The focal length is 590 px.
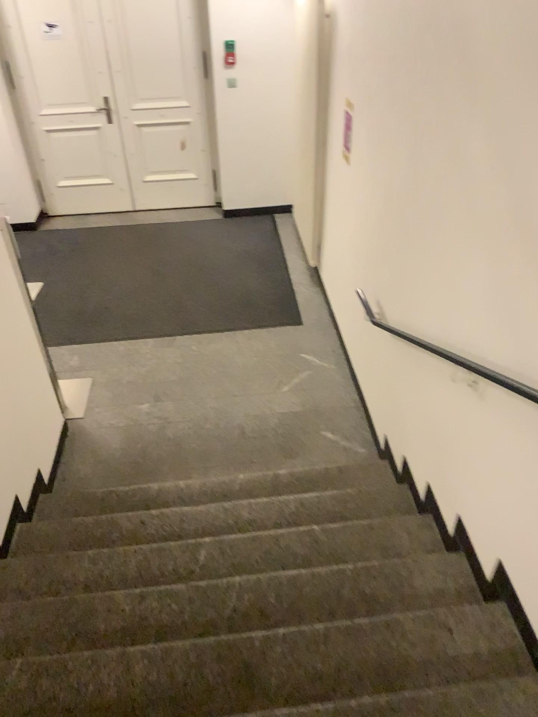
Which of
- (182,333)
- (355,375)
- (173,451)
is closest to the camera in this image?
(173,451)

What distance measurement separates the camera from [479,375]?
6.50 ft

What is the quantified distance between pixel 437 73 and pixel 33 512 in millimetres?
2720

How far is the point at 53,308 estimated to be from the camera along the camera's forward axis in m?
4.81

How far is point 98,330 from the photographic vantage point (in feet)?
15.0

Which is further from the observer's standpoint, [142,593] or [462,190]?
[142,593]

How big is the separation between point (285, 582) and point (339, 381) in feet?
6.47

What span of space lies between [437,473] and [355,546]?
1.53 ft

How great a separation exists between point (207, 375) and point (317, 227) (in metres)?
1.62

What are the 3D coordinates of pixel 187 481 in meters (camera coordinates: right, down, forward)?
(-0.44, 0.72, 3.24)

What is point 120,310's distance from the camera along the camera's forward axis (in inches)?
189

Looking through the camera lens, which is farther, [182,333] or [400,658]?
[182,333]

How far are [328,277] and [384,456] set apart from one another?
1.71m

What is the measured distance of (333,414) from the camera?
3818 mm

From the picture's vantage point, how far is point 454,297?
2.19 m

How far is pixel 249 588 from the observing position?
2.28m

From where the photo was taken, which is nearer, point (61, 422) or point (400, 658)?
point (400, 658)

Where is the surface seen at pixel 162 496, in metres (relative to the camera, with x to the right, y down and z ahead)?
(-0.55, 0.76, 3.10)

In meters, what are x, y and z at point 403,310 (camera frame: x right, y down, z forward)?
(0.64, -0.19, 2.79)

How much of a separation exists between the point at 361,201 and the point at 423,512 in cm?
170

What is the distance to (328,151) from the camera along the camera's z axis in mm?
4297

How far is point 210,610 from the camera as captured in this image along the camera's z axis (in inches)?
84.6

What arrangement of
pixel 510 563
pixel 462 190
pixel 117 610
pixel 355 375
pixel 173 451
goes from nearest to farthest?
pixel 510 563
pixel 462 190
pixel 117 610
pixel 173 451
pixel 355 375
